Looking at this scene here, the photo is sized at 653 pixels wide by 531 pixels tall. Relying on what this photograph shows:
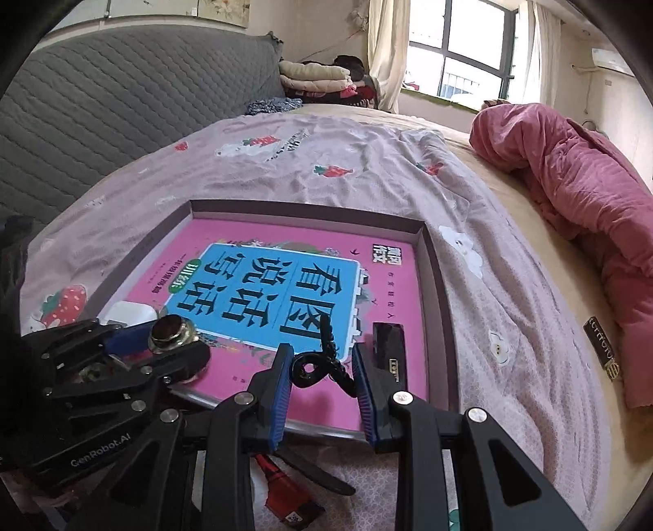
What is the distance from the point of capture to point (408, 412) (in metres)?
0.071

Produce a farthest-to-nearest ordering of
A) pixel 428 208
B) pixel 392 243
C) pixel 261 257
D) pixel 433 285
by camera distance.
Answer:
1. pixel 428 208
2. pixel 392 243
3. pixel 261 257
4. pixel 433 285

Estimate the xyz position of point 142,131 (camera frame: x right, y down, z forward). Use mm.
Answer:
(-591, -502, 531)

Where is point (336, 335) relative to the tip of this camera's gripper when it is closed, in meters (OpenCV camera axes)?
(0.008, 0.000, 0.056)

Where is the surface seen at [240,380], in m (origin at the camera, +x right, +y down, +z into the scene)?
(-0.057, 0.064, 0.154)

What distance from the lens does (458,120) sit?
6.569 ft

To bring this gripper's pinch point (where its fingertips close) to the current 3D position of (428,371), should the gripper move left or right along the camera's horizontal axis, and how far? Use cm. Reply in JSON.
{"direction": "right", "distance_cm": 7.3}

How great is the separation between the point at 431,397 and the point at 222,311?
0.172 m

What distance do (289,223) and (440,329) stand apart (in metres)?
0.203

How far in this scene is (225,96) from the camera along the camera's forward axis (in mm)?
868

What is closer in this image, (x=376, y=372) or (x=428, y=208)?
(x=376, y=372)

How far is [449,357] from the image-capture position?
145 millimetres

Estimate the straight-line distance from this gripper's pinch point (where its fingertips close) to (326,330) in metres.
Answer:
0.014

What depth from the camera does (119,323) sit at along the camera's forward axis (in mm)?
150

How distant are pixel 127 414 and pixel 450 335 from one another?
187 millimetres

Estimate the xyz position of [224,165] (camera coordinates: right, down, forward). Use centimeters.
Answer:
(-20.6, -24.8, 44.4)

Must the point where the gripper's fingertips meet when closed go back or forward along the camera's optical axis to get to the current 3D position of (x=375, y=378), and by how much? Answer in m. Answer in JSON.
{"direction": "back", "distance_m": 0.038}

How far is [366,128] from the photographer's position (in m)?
0.656

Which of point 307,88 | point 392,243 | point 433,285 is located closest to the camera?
point 433,285

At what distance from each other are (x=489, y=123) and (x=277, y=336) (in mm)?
967

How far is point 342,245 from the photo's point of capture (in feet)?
0.872

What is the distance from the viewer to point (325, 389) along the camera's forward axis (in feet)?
0.504

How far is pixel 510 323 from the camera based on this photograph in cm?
20.4

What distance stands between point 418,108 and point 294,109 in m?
1.723

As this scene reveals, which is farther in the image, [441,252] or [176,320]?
[441,252]

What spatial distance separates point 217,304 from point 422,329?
0.560 ft

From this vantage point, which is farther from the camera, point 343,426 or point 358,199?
point 358,199
